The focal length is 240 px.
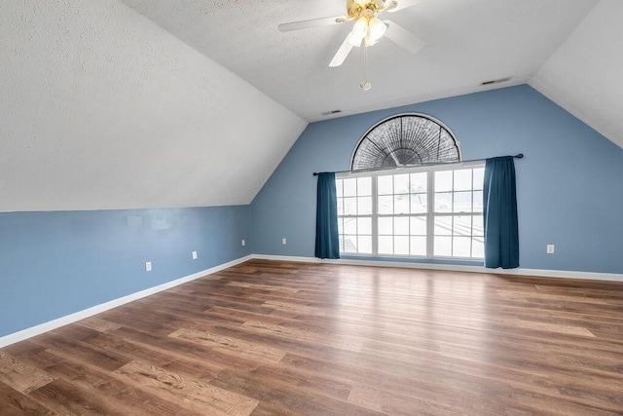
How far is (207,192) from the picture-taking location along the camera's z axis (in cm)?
390

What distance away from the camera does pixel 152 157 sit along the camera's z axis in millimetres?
2682

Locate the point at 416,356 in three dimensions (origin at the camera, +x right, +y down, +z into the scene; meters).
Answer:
(0.76, 1.08, 1.78)

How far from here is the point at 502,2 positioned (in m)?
1.79

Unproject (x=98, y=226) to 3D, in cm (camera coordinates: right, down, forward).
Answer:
(-242, 21, 279)

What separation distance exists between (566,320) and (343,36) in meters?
3.19

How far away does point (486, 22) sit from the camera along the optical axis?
2006mm

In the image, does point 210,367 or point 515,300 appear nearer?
point 210,367

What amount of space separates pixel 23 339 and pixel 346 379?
2.85 m

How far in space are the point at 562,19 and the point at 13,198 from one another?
483 centimetres

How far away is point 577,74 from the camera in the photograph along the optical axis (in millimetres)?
2471

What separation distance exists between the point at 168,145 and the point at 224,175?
1.16 meters

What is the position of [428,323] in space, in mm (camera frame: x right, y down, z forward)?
(1066, 1053, 2227)

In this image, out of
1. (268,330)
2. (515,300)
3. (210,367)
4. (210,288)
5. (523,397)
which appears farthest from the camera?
(210,288)

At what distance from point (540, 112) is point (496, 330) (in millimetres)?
2936

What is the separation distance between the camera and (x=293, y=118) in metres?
4.00

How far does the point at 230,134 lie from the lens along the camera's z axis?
3.25m

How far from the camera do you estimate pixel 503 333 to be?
6.65ft

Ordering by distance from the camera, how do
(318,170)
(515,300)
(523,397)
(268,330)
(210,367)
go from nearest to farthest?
(523,397) → (210,367) → (268,330) → (515,300) → (318,170)

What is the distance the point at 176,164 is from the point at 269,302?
2.01 meters

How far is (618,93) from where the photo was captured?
7.45ft

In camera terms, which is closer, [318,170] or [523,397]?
[523,397]

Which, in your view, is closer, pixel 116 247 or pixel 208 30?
pixel 208 30
